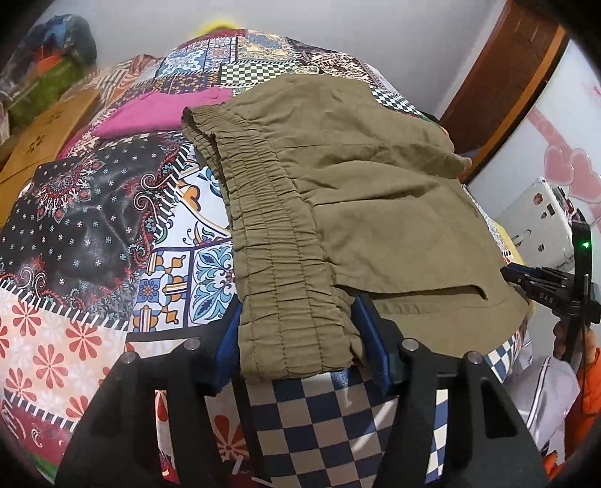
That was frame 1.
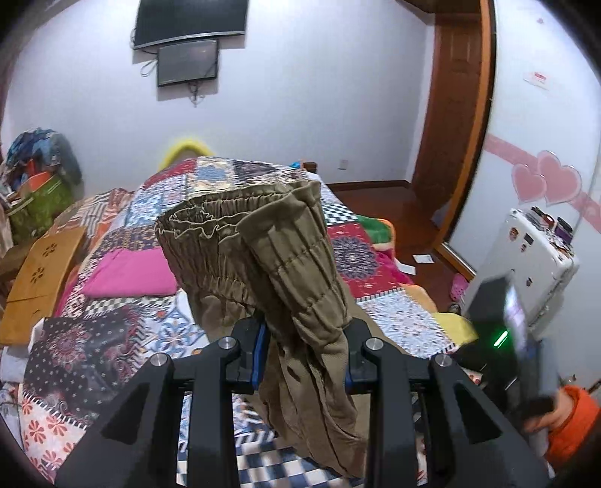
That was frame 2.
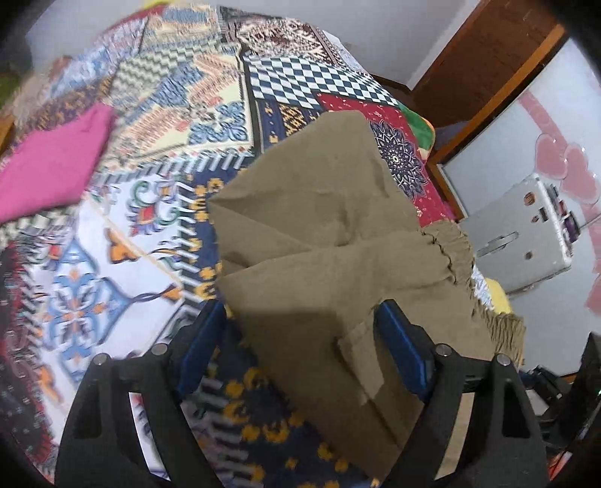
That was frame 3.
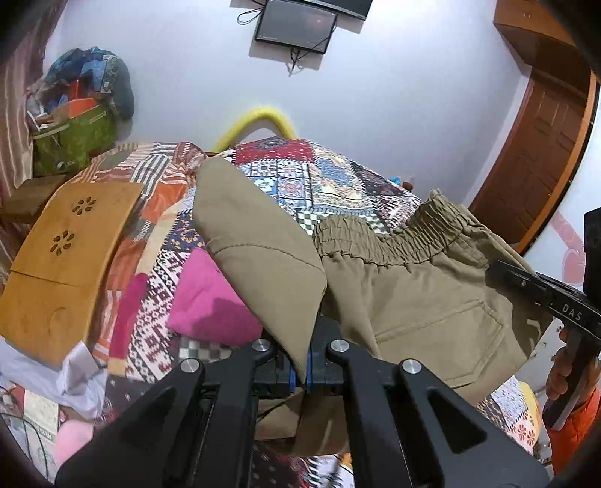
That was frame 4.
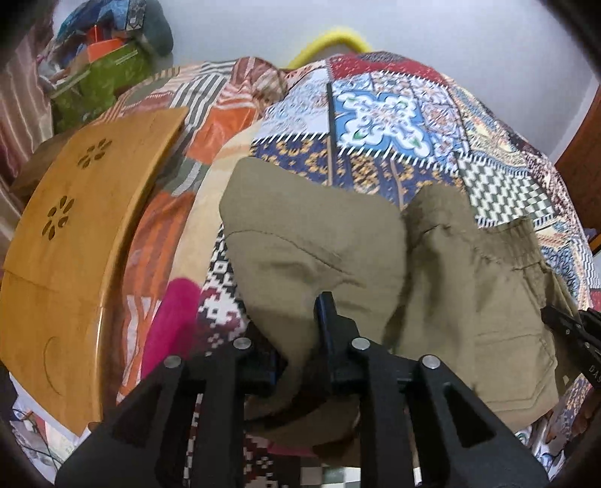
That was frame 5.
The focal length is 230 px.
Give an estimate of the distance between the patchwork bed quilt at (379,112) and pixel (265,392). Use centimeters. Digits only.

31.4

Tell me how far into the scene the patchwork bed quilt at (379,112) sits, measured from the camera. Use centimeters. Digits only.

25.7

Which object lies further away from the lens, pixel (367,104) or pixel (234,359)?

pixel (367,104)

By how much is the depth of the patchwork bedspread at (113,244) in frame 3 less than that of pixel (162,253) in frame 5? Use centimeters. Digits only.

11.0

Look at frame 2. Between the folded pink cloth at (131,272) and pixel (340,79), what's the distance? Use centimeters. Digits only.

179.7

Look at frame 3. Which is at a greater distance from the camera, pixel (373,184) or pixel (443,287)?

pixel (373,184)

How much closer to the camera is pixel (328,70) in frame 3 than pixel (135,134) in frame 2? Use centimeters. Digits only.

83.7

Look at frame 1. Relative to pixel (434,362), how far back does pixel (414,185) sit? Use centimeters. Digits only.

16.1

